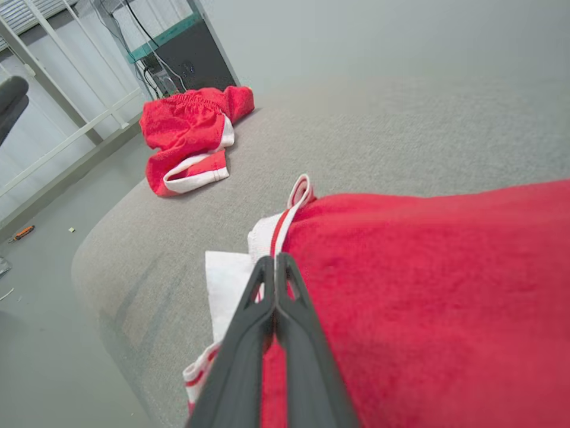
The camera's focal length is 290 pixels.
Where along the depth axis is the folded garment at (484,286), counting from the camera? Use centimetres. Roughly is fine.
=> Around 13 centimetres.
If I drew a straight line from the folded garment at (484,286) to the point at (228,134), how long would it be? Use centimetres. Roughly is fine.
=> Around 34 centimetres.
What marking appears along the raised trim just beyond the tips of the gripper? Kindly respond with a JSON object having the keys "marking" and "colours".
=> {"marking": "stripe", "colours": ["red", "white"]}
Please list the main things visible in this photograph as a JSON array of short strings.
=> ["red and white garment in the foreground", "crumpled red and white garment in the background", "grey surface", "gripper jaws", "white railing", "dark box-shaped object with cables", "small orange object on the floor"]
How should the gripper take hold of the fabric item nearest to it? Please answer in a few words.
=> Pinch the raised edge of the fabric gently.
